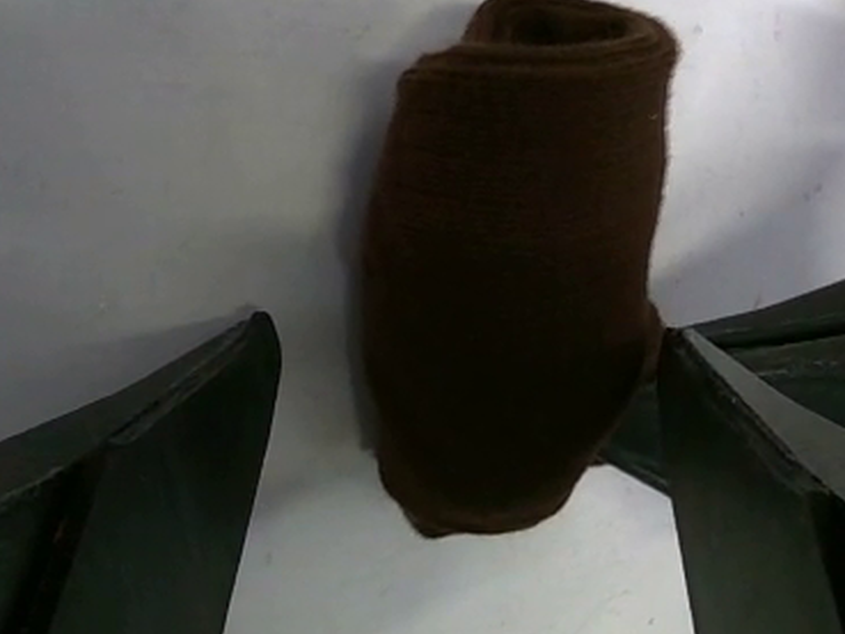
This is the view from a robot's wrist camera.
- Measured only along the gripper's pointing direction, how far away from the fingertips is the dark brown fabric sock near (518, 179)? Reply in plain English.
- The forward distance from the fingertips along the approach axis to the dark brown fabric sock near (518, 179) is 8 millimeters.
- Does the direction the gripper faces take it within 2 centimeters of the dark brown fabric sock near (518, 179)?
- no
